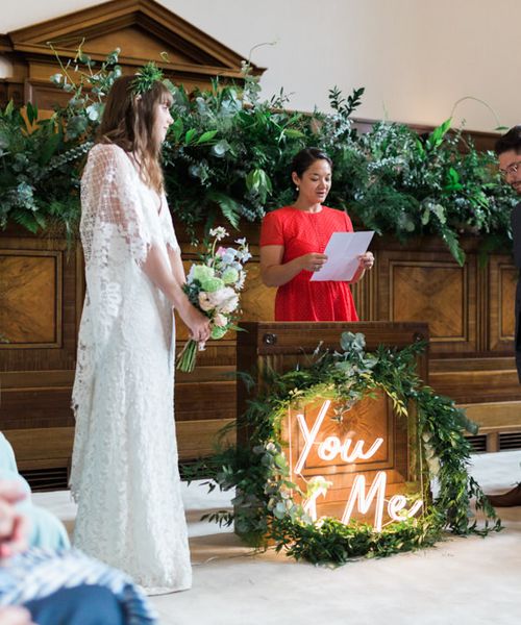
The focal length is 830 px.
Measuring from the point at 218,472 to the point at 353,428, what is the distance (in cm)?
53

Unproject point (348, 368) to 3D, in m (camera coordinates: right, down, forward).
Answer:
(0.32, 0.20, 2.99)

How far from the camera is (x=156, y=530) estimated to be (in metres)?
2.43

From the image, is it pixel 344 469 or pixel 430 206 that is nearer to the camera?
pixel 344 469

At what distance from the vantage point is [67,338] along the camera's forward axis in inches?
161

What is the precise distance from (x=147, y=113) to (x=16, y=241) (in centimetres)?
169

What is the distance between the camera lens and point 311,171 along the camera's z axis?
3535mm

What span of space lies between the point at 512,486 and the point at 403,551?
133 centimetres

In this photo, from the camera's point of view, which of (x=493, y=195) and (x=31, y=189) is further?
(x=493, y=195)

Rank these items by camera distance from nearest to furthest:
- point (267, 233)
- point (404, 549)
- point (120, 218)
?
point (120, 218)
point (404, 549)
point (267, 233)

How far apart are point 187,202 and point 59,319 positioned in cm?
87

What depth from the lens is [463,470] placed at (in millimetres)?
3102

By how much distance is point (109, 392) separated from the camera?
2445 mm

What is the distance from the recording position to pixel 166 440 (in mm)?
2521

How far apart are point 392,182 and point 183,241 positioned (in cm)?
123

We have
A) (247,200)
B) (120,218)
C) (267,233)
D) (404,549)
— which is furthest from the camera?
(247,200)

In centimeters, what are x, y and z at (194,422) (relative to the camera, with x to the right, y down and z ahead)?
(-34, 57, 428)

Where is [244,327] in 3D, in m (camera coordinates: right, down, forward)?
(-0.06, 0.06, 3.14)

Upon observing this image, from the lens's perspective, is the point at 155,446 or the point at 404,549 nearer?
the point at 155,446

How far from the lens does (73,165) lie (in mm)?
3975

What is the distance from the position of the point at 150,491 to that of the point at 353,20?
6247 millimetres

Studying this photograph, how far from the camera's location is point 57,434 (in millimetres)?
4016

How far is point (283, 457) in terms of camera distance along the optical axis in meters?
2.88
